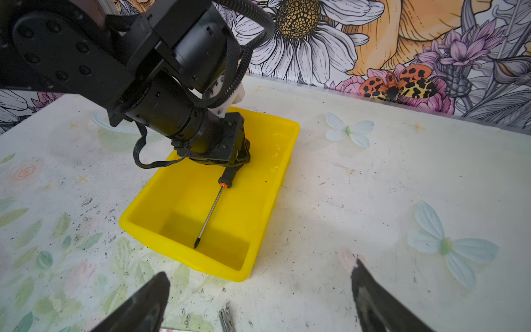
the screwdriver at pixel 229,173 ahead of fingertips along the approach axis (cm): 22.5
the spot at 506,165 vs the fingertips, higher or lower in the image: higher
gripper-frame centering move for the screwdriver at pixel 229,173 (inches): left: 2.0, down: 2.2
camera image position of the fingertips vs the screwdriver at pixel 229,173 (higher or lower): lower
